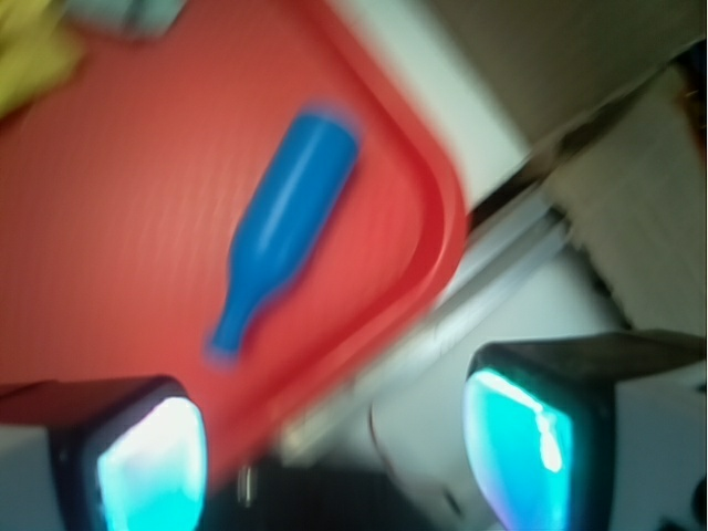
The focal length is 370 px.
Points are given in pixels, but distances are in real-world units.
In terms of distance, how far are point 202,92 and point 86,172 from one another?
0.241 feet

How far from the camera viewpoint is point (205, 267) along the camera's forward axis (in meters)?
0.18

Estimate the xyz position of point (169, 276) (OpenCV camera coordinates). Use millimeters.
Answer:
(-85, 3, 184)

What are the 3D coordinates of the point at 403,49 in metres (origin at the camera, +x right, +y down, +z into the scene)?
(0.036, -0.121, 0.194)

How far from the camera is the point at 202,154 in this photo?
0.19 metres

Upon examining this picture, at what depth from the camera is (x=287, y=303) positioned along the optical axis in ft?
0.61

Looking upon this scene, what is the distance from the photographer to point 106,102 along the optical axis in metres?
0.18

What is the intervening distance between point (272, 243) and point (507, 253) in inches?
4.79

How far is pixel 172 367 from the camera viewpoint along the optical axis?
0.598ft

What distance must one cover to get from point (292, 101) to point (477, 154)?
103 millimetres

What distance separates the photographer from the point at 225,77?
0.19 m

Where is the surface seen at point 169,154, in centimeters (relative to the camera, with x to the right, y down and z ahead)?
(-8.6, -6.0, 18.6)

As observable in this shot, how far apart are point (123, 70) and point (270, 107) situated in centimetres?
8.2

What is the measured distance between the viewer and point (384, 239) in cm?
19.1

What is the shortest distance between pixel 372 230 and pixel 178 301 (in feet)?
0.35

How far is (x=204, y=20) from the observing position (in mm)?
187

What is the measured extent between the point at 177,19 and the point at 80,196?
108 mm

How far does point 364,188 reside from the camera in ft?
0.62
